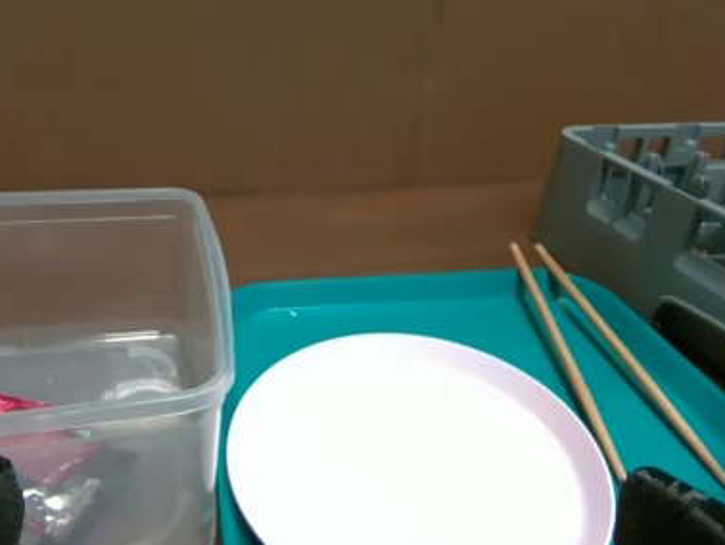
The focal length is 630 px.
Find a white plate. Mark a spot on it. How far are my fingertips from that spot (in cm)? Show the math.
Where the fingertips would meet: at (316, 491), depth ~ 9.5 cm
White plate: at (424, 490), depth ~ 30.7 cm
Forward = object depth - fingertip depth = 30.7 - 9.5 = 21.2 cm
Right of the fingertips ~ 5.1 cm
Down from the fingertips ~ 7.4 cm
Straight-line distance = sqrt(forward**2 + right**2 + down**2) = sqrt(21.2**2 + 5.1**2 + 7.4**2) = 23.0 cm
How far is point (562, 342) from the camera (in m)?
0.410
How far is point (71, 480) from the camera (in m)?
0.208
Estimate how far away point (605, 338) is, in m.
0.436
